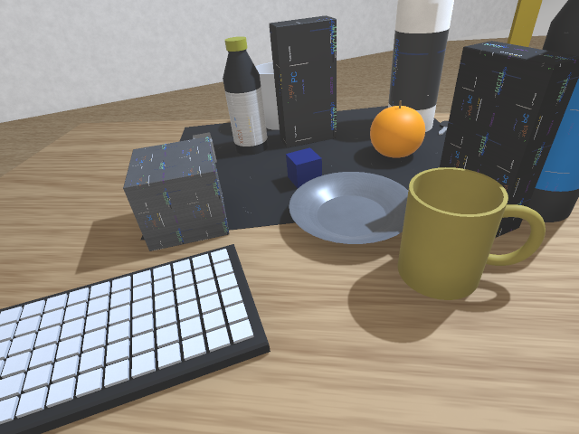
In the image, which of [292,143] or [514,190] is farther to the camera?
[292,143]

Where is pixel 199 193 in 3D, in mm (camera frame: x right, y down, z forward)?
(-94, -24, 369)

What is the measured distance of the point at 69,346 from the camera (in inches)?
11.16

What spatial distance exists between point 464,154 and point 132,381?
36.8cm

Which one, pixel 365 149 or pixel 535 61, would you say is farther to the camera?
pixel 365 149

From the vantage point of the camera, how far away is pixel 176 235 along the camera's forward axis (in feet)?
1.28

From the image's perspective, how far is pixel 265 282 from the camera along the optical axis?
0.35m

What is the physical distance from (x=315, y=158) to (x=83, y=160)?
0.41 m

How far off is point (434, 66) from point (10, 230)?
0.62 m

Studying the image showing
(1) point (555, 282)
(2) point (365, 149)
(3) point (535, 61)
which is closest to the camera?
(3) point (535, 61)

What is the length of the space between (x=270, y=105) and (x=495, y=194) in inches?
16.40

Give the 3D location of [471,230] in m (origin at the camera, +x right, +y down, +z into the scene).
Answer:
(0.136, 0.010, 0.265)

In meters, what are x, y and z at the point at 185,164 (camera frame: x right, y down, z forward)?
(-0.110, -0.056, 0.375)

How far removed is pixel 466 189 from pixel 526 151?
59 millimetres

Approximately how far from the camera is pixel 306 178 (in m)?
0.47

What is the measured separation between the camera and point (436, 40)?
0.50 metres

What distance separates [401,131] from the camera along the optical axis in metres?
0.48

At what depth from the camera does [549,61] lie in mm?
275

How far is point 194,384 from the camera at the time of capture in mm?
268

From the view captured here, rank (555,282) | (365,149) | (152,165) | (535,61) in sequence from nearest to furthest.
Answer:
1. (535,61)
2. (555,282)
3. (152,165)
4. (365,149)

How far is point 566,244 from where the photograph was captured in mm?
356

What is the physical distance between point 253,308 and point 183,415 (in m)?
0.09

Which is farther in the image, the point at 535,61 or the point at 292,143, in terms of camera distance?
the point at 292,143
